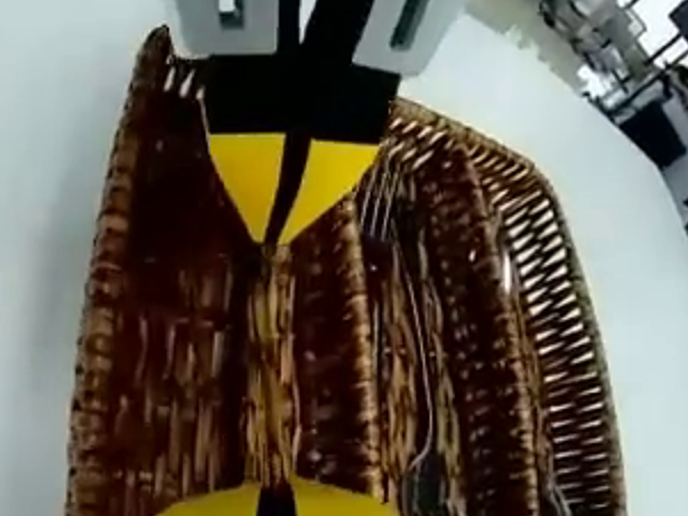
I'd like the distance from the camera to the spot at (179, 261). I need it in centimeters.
~18.2 cm.
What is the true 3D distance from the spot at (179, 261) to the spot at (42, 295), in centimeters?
~5.6 cm.
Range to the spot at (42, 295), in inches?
~5.9 in.
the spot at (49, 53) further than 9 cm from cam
Yes.
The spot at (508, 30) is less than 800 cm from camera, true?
Yes.
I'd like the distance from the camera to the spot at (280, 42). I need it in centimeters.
~10.5 cm.
